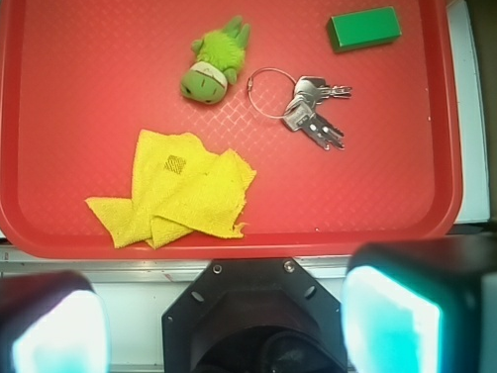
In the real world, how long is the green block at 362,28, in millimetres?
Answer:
65
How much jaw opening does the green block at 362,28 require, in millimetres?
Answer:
32
